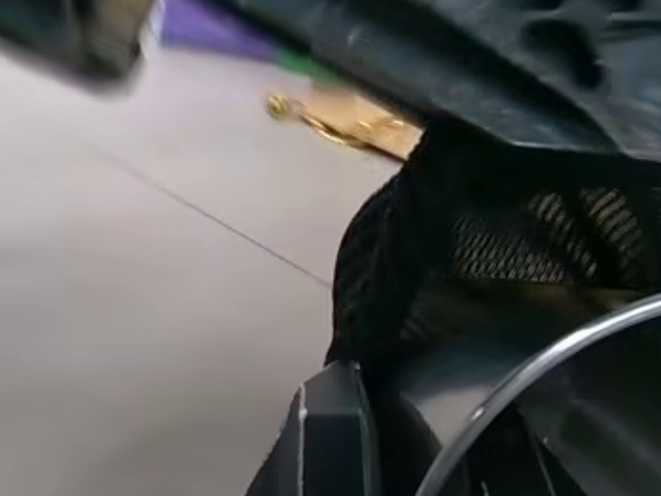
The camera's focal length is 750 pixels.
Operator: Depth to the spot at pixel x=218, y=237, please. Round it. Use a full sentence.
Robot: In this image, the depth of the spot at pixel x=218, y=237 is roughly 30 cm.
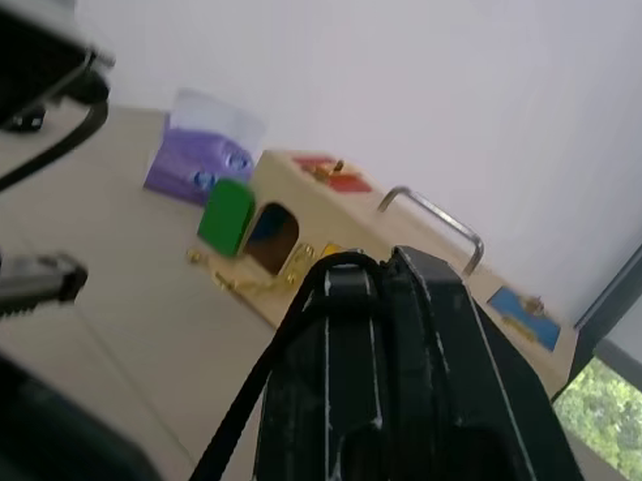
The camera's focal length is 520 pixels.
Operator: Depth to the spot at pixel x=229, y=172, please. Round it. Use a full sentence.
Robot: In this image, the depth of the spot at pixel x=229, y=172 is roughly 55 cm.
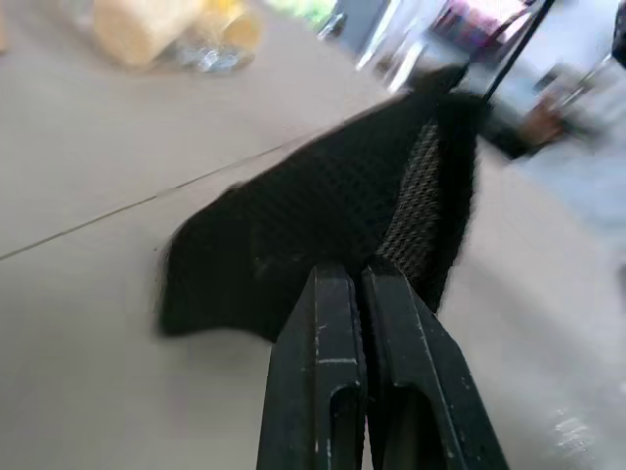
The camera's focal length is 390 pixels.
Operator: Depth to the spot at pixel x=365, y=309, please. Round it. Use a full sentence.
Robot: In this image, the depth of the spot at pixel x=365, y=309 is roughly 7 cm.
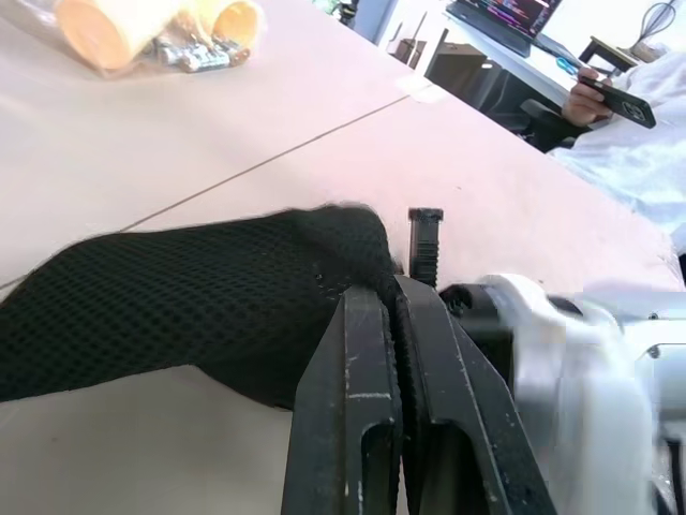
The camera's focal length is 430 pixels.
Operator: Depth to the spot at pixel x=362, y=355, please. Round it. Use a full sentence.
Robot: In this image, the depth of the spot at pixel x=362, y=355 is roughly 7 cm.
